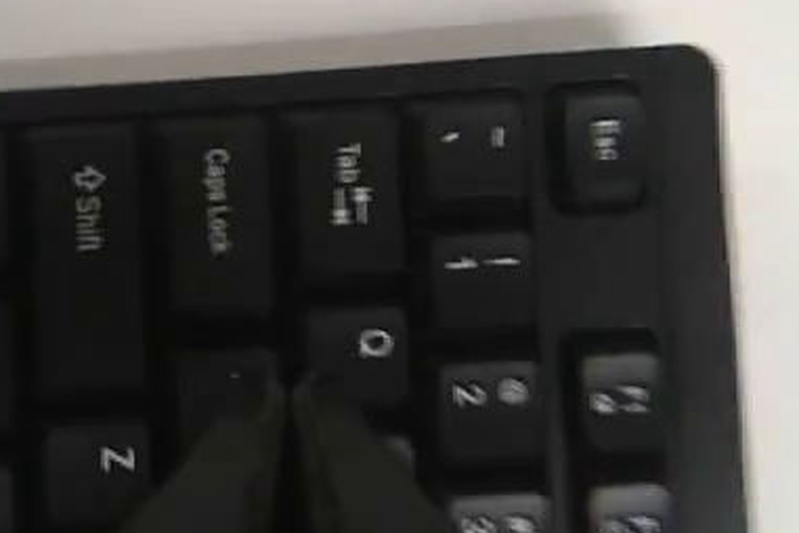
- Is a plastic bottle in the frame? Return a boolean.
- False
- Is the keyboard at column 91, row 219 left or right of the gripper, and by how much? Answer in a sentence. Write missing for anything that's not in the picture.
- My estimate is 28 millimeters to the left.
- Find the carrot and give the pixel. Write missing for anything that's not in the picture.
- missing
